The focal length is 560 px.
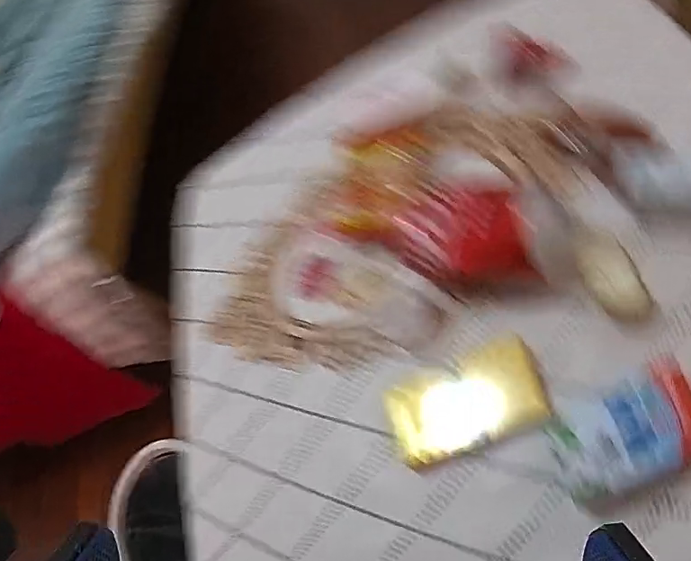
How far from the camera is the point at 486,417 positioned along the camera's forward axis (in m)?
0.335

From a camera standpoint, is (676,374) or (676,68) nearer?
(676,374)

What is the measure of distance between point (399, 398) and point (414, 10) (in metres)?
1.307

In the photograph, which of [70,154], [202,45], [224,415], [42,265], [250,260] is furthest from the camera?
[202,45]

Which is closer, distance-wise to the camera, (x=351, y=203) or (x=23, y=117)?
(x=351, y=203)

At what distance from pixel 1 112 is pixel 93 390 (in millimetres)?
1219

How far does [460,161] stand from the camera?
453mm

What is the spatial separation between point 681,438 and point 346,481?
0.765ft

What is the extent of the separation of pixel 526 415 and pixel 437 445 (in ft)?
0.204

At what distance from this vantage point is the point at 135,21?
1327 millimetres

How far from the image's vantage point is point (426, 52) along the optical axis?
0.549m

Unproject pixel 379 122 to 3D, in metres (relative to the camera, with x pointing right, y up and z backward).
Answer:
(0.030, 0.146, -0.495)

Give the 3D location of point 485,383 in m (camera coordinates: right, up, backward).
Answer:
(0.091, -0.065, -0.346)

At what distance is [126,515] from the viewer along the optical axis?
2.506 feet

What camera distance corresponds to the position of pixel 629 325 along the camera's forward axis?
31.6 cm

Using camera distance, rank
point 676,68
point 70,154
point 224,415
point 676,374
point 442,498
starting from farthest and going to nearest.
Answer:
point 70,154
point 224,415
point 676,68
point 442,498
point 676,374

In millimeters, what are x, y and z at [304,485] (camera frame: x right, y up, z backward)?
(-32, -154, -399)

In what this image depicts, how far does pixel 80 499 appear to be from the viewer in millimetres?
1282

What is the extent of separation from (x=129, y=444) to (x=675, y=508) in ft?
4.128

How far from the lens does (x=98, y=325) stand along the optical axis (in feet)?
2.987

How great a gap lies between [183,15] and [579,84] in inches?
98.34

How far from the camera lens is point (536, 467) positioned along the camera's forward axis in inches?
12.22

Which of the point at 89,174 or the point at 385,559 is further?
the point at 89,174
